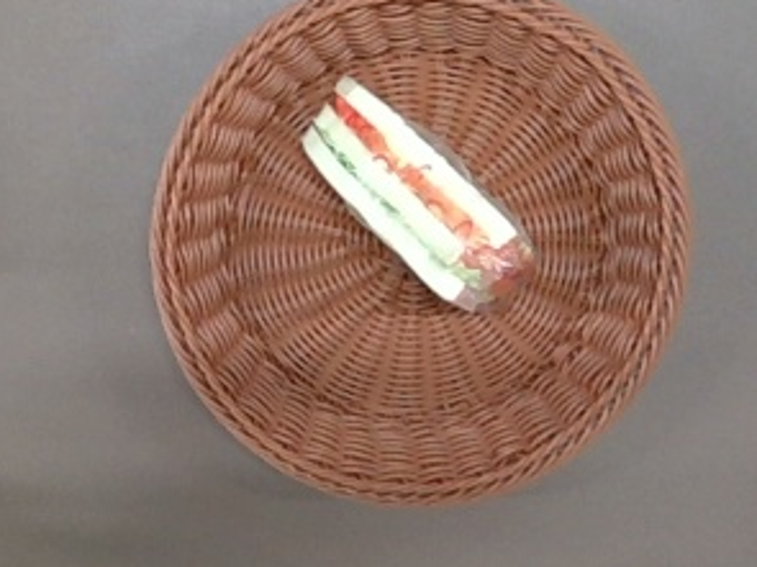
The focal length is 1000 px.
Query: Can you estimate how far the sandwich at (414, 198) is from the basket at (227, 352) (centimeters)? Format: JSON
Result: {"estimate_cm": 15.4}
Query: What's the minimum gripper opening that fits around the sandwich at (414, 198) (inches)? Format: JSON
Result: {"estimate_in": 2.0}
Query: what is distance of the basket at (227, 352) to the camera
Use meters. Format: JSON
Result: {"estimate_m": 0.583}
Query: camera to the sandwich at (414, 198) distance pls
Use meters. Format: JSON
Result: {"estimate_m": 0.492}
